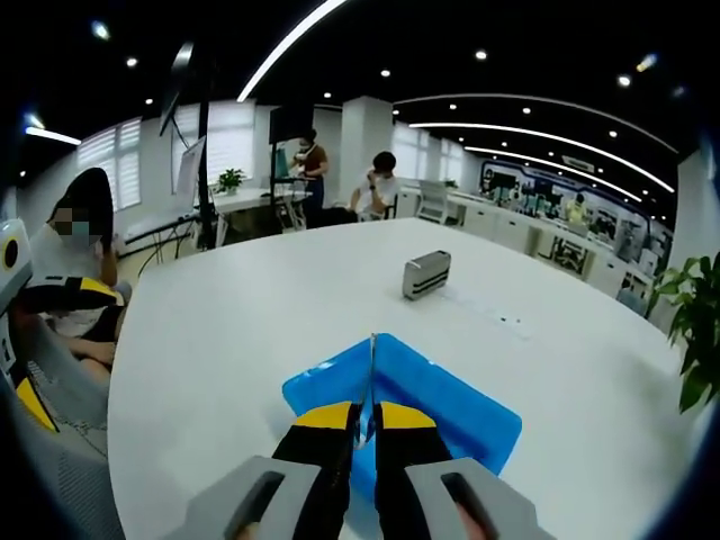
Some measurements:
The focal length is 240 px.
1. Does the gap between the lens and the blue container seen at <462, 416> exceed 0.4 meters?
No.
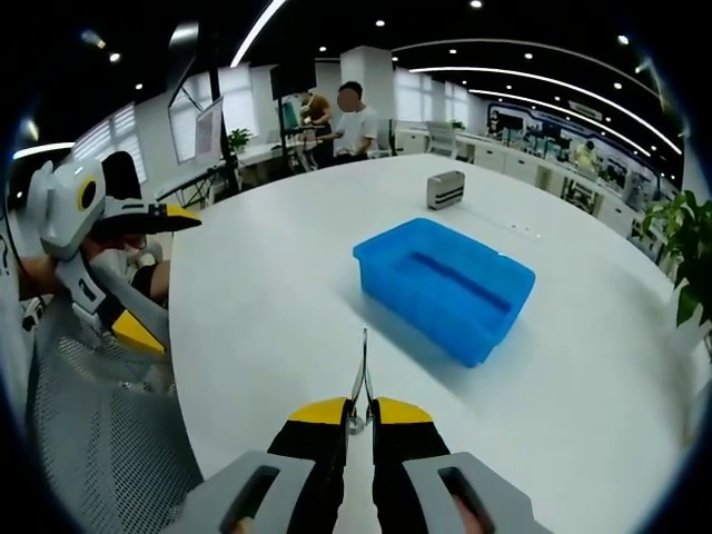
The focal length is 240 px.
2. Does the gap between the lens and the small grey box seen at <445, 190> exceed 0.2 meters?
Yes.
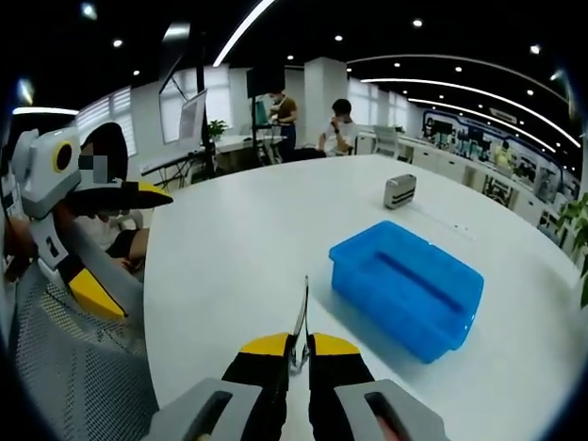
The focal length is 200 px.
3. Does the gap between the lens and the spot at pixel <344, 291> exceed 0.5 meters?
No.
